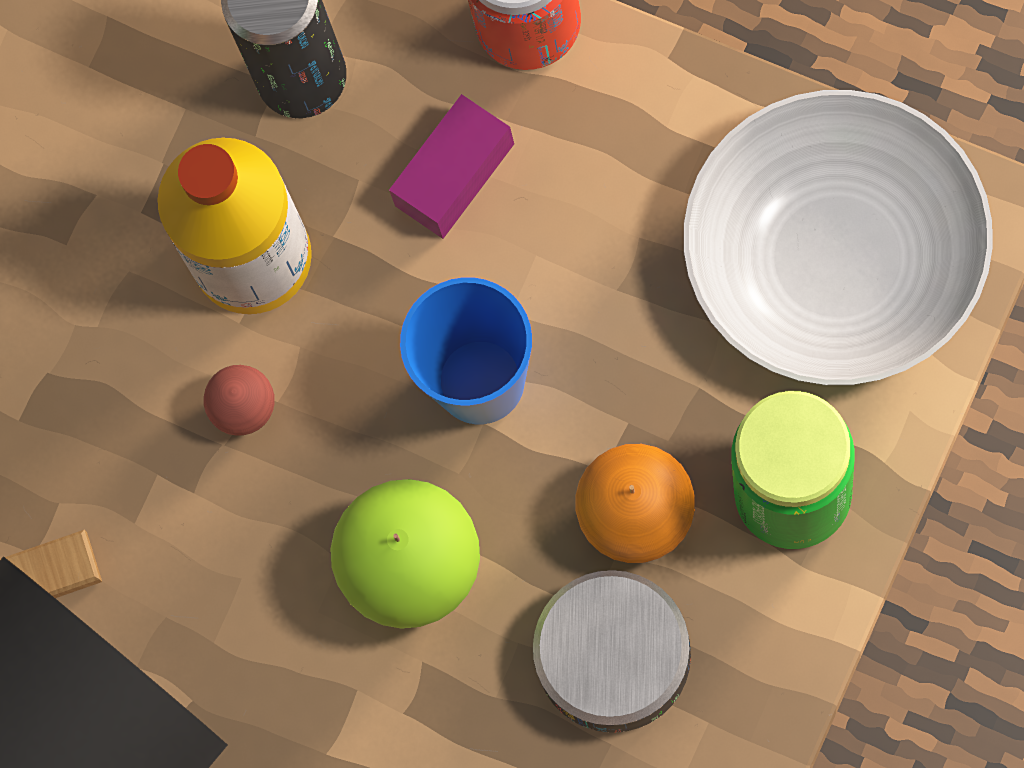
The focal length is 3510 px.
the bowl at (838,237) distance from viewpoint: 2.0 m
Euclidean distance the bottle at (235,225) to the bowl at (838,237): 0.3 m
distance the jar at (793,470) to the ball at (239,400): 0.3 m
